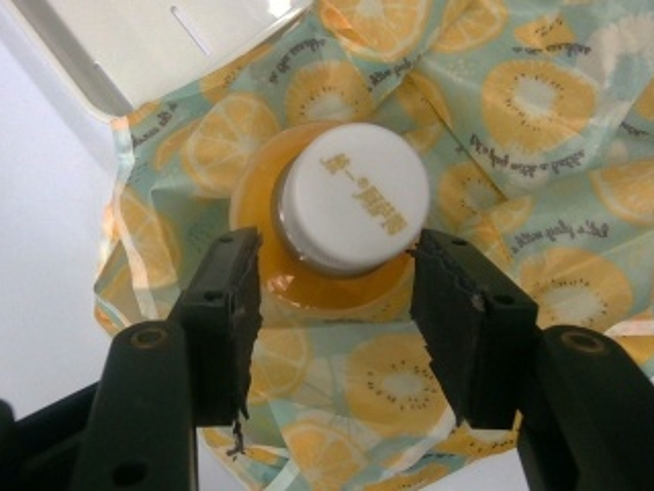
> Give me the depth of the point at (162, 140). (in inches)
7.5 in.
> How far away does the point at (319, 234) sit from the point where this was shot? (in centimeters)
9.0 cm.
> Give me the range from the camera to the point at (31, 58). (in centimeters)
24.1 cm.
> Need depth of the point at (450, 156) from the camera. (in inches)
9.7 in.
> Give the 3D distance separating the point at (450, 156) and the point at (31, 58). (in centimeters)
24.3 cm.
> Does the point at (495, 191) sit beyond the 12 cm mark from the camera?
Yes.
